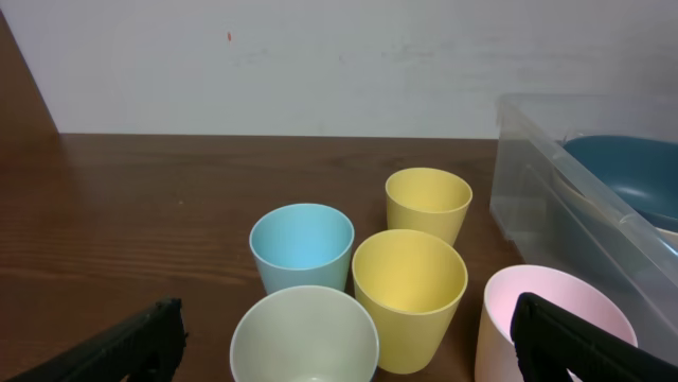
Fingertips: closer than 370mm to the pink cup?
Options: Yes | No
Yes
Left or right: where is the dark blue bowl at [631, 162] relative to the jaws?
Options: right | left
right
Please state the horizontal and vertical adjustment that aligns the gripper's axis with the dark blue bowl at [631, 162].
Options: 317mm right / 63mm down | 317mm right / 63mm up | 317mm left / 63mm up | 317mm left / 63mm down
317mm right / 63mm down
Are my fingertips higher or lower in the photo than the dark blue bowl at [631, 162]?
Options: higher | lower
lower
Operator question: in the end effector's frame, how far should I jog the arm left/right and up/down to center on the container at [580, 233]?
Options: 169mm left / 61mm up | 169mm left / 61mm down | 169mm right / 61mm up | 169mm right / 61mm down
169mm right / 61mm down
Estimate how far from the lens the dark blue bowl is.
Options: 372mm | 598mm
372mm
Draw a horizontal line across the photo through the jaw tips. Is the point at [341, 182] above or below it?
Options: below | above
above
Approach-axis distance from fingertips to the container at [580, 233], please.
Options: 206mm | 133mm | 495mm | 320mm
133mm
